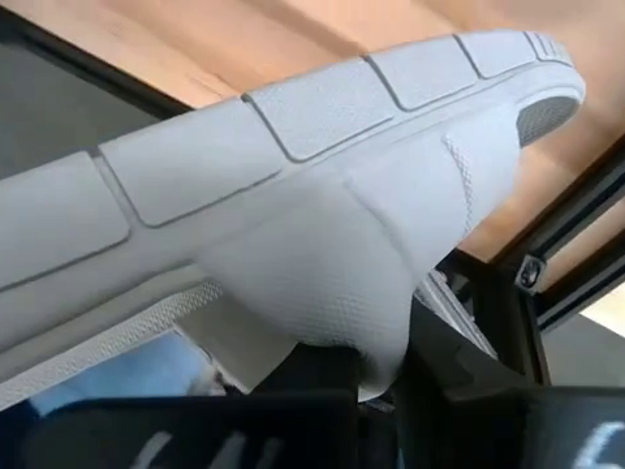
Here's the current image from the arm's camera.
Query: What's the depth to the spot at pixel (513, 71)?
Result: 10.2 centimetres.
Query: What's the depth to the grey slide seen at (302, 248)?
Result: 8.1 centimetres.
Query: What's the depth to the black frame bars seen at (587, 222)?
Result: 27.1 centimetres.
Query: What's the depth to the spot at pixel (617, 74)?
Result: 22.8 centimetres.
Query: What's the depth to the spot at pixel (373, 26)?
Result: 24.4 centimetres.
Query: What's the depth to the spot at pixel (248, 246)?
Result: 8.1 centimetres.
